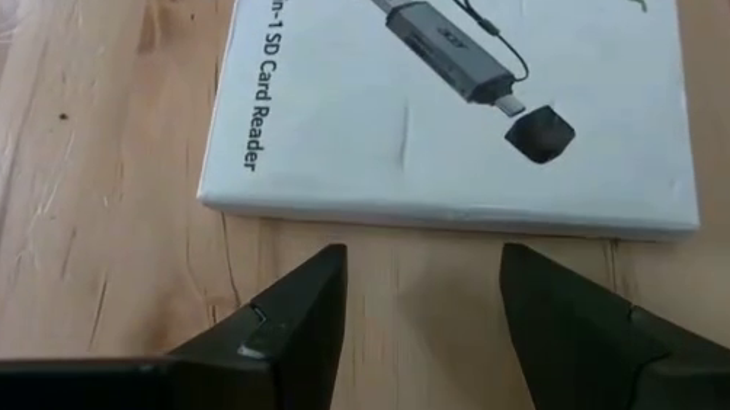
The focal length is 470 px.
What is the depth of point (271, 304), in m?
0.075
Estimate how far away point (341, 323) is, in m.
0.095
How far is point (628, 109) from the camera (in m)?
0.104
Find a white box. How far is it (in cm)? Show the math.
Location: (374, 151)
Endpoints: (220, 80), (682, 80)
Apparent span = 682 - 220 = 462 px
Real span ≈ 10.7 cm
Depth = focal length * real span / apparent span = 470 * 10.7 / 462 = 10.9 cm
